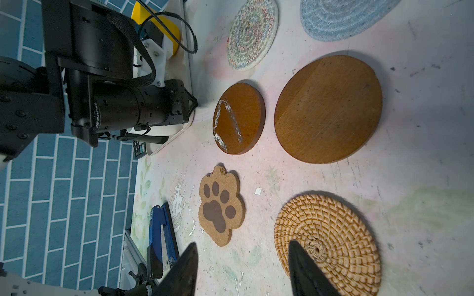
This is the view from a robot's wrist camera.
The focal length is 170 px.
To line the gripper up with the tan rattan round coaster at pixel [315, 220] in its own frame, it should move 8.4 centimetres right and 5.7 centimetres down.
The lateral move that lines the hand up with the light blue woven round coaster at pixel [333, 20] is 10.5 centimetres right.
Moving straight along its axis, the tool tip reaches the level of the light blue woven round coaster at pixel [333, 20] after 16.6 centimetres.
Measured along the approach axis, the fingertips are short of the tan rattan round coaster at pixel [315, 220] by 7.2 centimetres.
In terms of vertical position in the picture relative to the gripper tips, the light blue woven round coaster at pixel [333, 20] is further up.
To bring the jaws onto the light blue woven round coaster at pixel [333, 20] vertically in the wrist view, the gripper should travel 12.9 centimetres up.
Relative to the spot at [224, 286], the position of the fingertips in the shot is higher.
